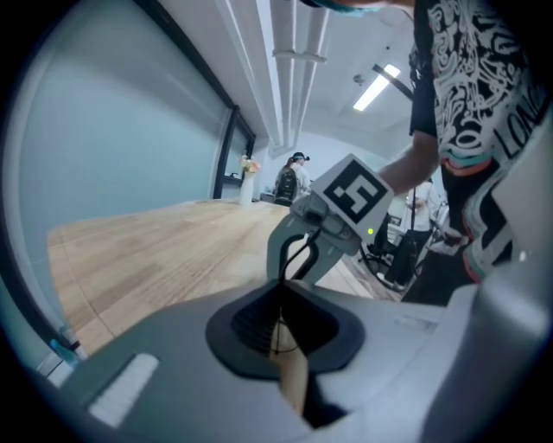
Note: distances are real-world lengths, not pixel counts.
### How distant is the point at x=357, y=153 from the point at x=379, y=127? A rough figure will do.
1.4 m

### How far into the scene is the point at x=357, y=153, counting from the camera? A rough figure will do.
3.3 m

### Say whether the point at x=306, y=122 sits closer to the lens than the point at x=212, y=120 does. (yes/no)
No

